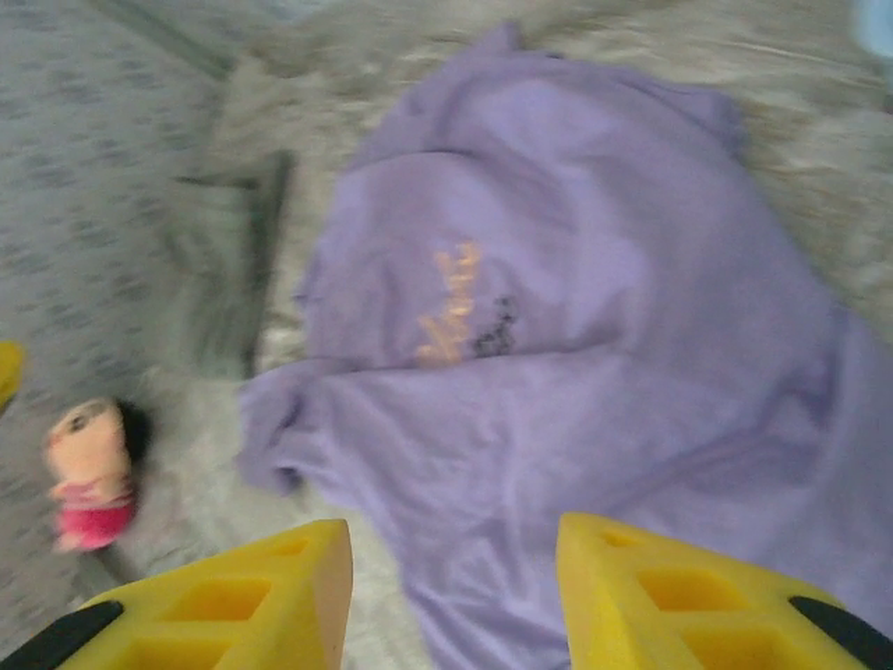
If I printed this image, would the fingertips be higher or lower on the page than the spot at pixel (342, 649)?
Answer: higher
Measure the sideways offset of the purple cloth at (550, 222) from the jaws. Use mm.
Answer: 70 millimeters right
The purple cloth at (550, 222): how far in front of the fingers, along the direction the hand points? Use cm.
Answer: 30.0 centimeters
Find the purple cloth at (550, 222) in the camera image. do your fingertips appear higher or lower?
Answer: lower
